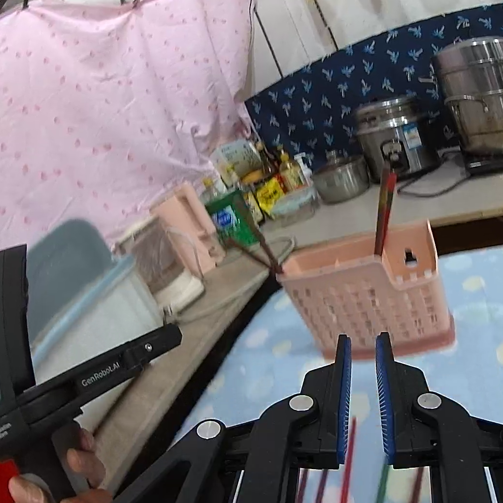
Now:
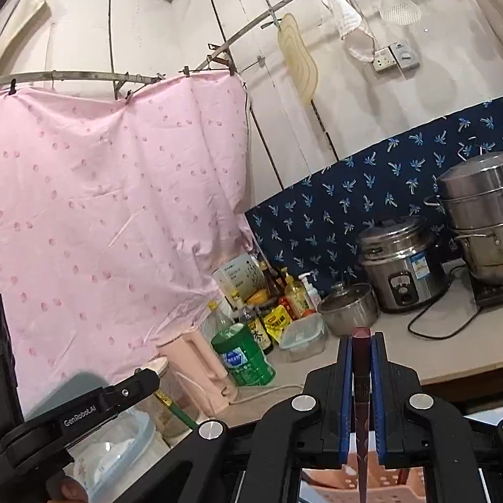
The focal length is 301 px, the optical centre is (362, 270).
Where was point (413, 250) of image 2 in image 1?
[405, 120]
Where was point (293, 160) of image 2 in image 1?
[295, 54]
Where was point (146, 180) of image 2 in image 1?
[150, 69]
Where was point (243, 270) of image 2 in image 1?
[240, 152]
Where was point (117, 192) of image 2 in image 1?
[122, 78]
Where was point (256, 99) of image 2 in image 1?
[260, 1]
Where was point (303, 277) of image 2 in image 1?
[298, 158]
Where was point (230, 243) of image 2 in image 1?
[229, 126]
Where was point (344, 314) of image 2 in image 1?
[336, 181]
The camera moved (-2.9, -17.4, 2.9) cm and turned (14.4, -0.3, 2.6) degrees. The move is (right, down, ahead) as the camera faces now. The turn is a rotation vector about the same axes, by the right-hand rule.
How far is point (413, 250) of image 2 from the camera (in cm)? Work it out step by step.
In image 1: (405, 120)
Lens distortion: too large to triangulate
Estimated depth ≈ 85.4 cm
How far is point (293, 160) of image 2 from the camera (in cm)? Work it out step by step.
In image 1: (295, 54)
Lens distortion: too large to triangulate
Estimated depth ≈ 121.0 cm
